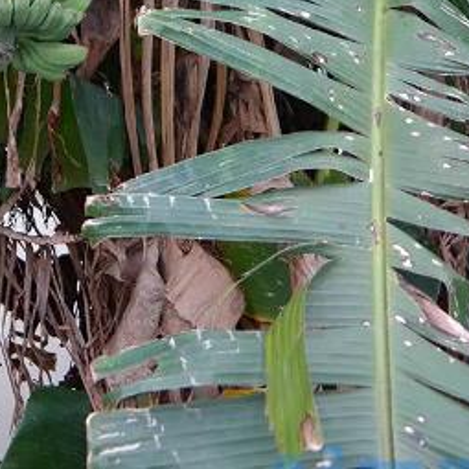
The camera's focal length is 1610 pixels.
> distance camera the green banana @ (59, 52)
I need it in m. Round it. Just the number.
3.1
> Would the green banana @ (59, 52) go between two walls 0.06 m apart? Write 1 for yes and 0 for no.
1
> Estimate how far from the lens the bunch of green bananas @ (4, 8) is. I need it in m. Round it. Just the number.
3.0
